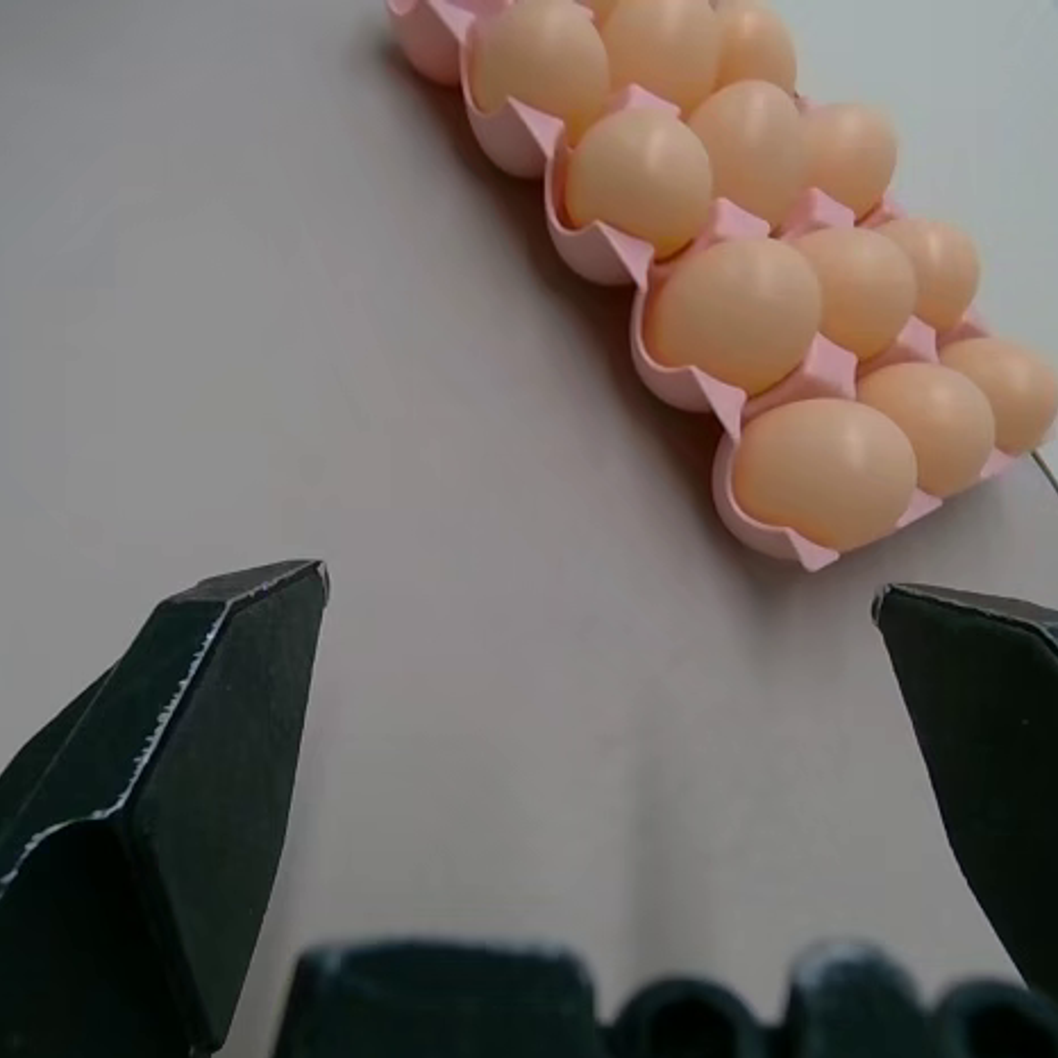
Operator: I need the image direction: is the egg carton near [446, 44] up or down from the pale orange egg in this shot?
A: down
B: up
Robot: B
Operator: left or right: which way does the pale orange egg go to reach the egg carton near [446, 44]?
A: right
B: left
Robot: B
Operator: Is the 3.5 inches finger gap too small to fit the pale orange egg?
A: No
B: Yes
Robot: A
